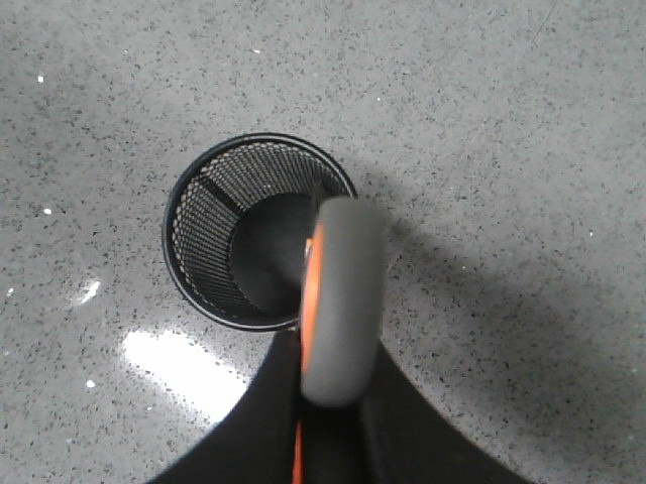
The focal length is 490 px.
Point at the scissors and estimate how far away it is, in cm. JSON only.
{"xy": [338, 304], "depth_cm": 7.4}
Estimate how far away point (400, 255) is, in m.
0.304
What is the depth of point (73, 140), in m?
0.331
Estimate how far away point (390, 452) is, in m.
0.067
